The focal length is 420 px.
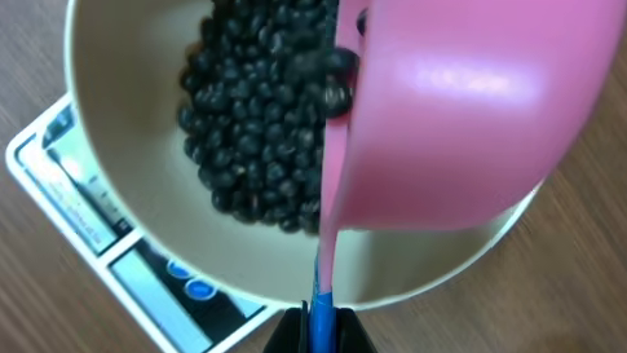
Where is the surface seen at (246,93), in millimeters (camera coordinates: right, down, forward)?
(-29, -36, 182)

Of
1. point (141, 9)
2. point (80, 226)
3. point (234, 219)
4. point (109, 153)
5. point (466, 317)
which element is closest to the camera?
point (109, 153)

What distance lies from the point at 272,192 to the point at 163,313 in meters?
0.093

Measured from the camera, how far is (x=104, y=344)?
0.764 feet

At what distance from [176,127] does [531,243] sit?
21.4 centimetres

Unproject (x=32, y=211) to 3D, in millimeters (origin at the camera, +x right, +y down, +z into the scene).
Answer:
(-152, 19, 228)

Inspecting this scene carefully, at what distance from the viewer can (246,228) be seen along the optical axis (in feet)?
0.582

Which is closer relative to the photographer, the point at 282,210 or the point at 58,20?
the point at 282,210

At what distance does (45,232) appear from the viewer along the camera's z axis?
22.9 centimetres

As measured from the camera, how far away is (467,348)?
0.819ft

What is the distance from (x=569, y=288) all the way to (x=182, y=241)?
236 millimetres

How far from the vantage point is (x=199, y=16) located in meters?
0.188

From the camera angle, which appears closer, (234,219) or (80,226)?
(234,219)

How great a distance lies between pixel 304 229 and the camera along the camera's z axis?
189 millimetres

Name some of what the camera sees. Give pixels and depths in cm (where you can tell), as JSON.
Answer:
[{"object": "pink scoop", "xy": [480, 85]}, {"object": "bowl", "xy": [124, 149], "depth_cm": 14.8}]

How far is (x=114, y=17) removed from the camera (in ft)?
0.480

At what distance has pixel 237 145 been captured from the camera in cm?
18.3

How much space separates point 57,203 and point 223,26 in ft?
0.402
